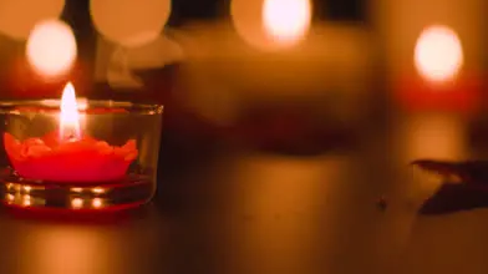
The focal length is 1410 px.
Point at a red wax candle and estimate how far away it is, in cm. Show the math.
Position in the image: (70, 151)
Edges: (5, 148), (137, 155)
Apparent size = sqrt((137 - 5)**2 + (155 - 148)**2) = 132 px
True size ~ 4.0 cm
Depth = focal length * true size / apparent size = 1410 * 4.0 / 132 = 42.7 cm
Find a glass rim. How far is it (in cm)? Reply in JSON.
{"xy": [57, 103], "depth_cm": 47.6}
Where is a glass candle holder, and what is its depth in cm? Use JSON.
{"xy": [74, 155], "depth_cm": 42.2}
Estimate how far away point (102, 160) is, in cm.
42.5
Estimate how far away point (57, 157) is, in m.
0.42
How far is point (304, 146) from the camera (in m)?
0.61
